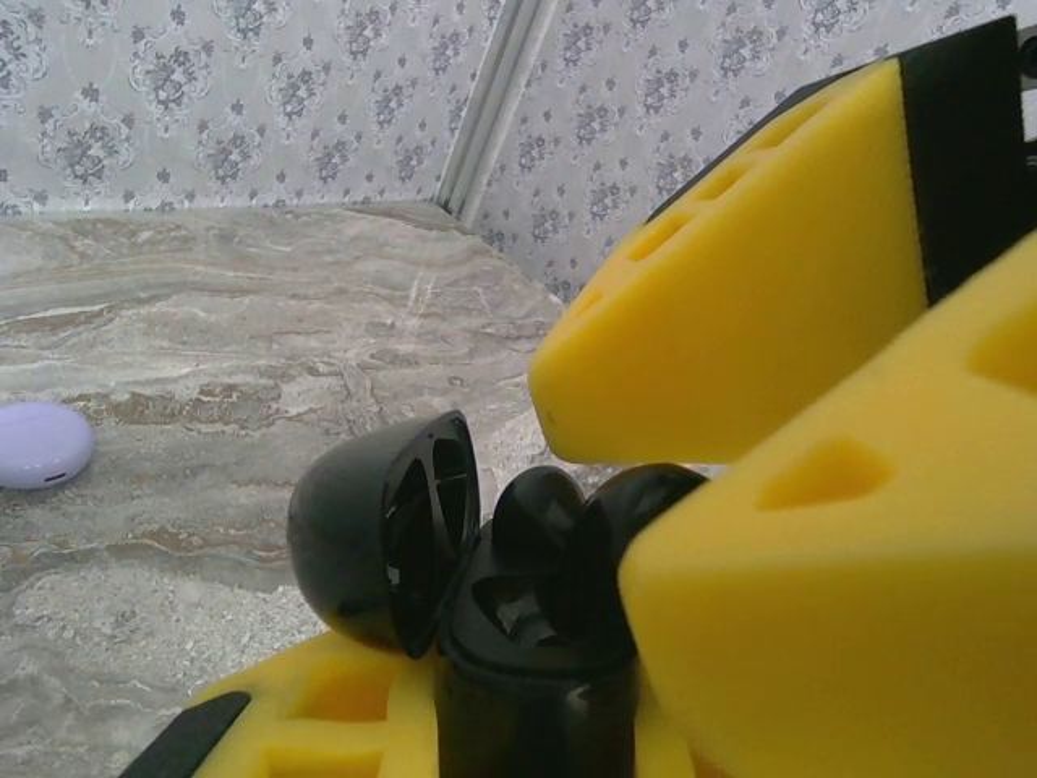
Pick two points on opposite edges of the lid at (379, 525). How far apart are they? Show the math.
True span ≈ 2.7 cm
Opposite edges: (336, 630), (424, 419)
Apparent span = sqrt((424 - 336)^2 + (630 - 419)^2) = 229 px
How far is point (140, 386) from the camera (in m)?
0.374
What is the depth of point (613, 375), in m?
0.084
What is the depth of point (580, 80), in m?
0.718
